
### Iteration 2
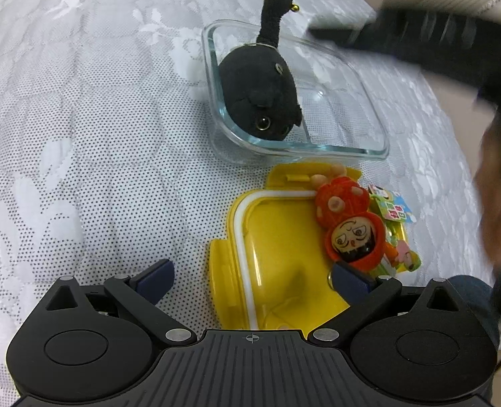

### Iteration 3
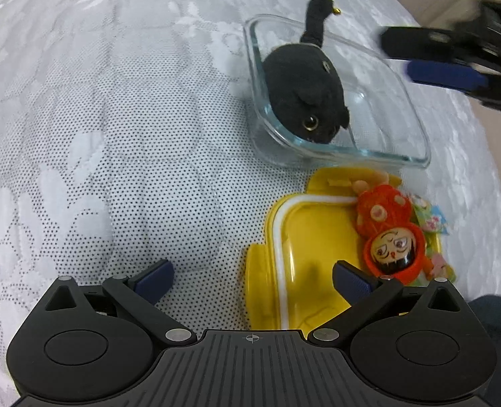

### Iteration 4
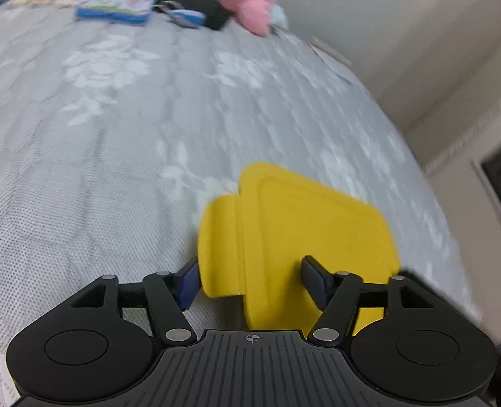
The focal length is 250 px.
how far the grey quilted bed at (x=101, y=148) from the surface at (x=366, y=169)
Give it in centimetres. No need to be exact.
47
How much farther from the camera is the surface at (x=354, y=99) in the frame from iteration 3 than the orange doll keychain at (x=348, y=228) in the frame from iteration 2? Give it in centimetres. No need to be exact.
8
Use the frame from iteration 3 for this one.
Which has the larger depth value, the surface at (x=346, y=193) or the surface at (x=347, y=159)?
surface at (x=346, y=193)
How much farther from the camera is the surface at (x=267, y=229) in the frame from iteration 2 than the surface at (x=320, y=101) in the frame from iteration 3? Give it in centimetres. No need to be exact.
5
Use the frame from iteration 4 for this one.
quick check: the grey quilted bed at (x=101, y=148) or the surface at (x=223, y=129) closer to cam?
grey quilted bed at (x=101, y=148)
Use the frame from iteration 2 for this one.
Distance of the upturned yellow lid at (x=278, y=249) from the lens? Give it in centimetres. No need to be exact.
20
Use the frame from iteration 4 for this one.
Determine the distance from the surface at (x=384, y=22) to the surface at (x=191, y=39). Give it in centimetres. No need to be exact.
114
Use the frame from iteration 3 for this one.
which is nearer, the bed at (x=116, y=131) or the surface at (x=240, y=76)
bed at (x=116, y=131)
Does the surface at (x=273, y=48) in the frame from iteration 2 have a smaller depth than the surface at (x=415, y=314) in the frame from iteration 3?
nope
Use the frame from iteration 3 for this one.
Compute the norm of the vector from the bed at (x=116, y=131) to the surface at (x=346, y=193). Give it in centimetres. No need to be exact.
19
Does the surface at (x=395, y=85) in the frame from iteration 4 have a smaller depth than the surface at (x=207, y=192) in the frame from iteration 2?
nope
